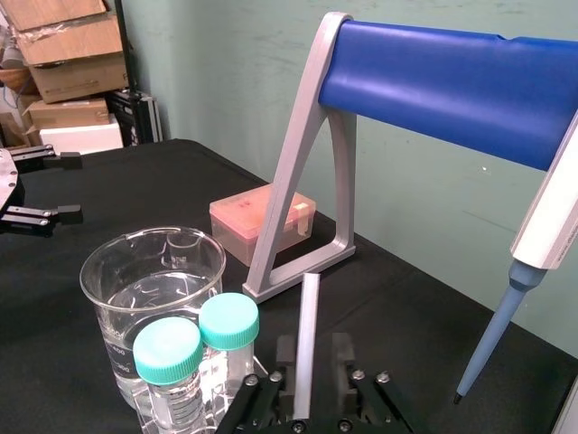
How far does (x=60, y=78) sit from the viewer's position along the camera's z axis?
1528 mm

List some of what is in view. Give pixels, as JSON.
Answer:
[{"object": "rod", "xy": [307, 335]}]

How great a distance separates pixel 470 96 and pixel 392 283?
0.251 m

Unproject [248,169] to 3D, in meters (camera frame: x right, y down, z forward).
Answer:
(-0.148, -0.180, 1.208)

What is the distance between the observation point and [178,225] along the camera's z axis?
0.507m

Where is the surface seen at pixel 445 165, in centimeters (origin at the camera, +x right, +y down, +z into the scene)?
(28.2, -10.5, 65.2)

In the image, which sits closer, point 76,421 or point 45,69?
point 76,421

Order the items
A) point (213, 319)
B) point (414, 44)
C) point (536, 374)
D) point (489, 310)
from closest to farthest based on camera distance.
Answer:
point (213, 319) < point (414, 44) < point (536, 374) < point (489, 310)

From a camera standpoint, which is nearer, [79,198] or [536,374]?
[536,374]

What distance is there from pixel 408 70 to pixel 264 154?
2.889 ft

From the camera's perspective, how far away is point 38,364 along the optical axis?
0.995 ft

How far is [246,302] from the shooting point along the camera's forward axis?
21.2cm

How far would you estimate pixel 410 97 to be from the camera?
0.252 m

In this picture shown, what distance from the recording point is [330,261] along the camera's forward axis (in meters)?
0.436

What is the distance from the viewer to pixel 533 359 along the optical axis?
0.336 m

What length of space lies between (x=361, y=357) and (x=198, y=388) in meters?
0.182

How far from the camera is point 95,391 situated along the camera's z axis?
0.934 ft

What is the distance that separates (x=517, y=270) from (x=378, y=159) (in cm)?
59.8
